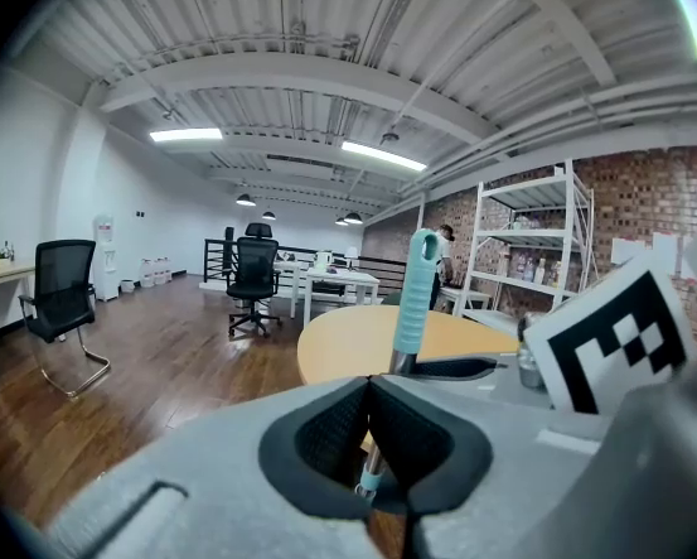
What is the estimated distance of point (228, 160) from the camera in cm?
379.2

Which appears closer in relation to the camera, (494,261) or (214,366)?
(214,366)

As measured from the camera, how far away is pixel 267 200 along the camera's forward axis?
4.855 metres

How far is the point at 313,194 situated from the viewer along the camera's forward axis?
195.58 inches

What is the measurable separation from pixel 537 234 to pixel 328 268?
2.110 metres

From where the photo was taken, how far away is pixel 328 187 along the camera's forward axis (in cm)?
464.7

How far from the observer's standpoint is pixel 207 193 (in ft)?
13.662

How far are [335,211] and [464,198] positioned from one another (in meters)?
3.503

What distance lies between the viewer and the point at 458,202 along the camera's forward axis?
273.5 cm

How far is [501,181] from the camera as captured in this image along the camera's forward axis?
1900mm

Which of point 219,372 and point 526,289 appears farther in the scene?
point 526,289

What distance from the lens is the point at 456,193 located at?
109.52 inches

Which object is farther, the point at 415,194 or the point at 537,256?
the point at 415,194

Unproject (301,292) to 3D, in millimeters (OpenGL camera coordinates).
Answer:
(-913, -243, -3683)

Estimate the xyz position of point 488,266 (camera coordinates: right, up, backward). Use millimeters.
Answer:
(1787, 178, -2064)

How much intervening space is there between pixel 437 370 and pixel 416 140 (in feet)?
10.990

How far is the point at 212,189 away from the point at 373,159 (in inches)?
164.20
